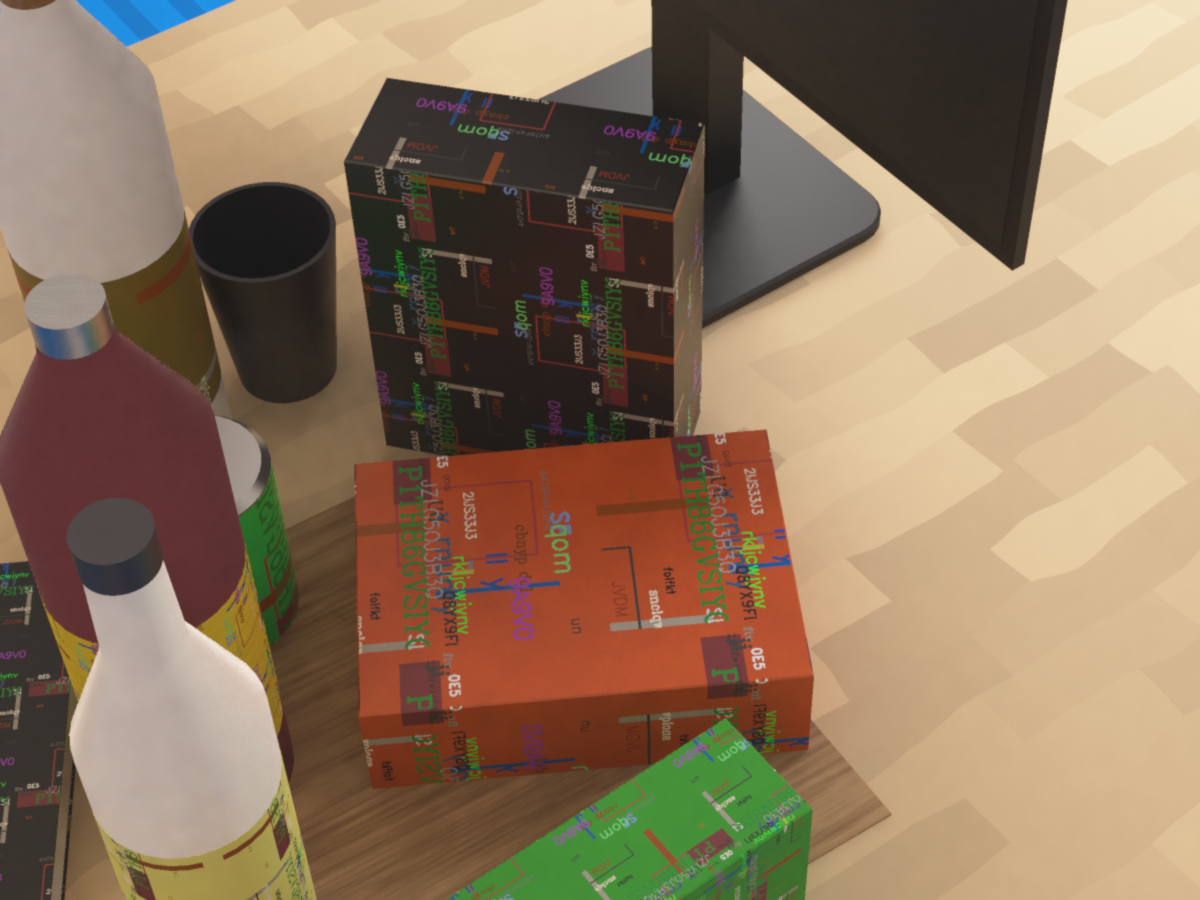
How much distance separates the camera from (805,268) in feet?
4.081

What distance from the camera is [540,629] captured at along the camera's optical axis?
39.53 inches

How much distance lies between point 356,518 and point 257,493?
0.065 meters

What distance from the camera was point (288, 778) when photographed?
3.351 feet

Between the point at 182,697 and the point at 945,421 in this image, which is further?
the point at 945,421

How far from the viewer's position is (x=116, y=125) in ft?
3.225

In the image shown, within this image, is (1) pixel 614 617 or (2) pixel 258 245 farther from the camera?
(2) pixel 258 245

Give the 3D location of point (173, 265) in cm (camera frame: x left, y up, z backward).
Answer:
(21.0, 9.1, -105.8)

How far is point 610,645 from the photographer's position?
3.270ft

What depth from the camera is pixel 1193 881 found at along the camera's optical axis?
977mm

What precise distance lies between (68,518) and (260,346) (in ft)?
1.094

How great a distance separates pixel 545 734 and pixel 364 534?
13.6cm

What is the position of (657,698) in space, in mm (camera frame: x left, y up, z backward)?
(-26, -114, -984)

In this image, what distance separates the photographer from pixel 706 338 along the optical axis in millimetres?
1217

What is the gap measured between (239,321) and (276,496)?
0.474ft

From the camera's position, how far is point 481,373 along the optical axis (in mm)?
1104

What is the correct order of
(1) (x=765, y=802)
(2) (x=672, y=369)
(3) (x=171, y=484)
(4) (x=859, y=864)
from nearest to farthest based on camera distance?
1. (3) (x=171, y=484)
2. (1) (x=765, y=802)
3. (4) (x=859, y=864)
4. (2) (x=672, y=369)
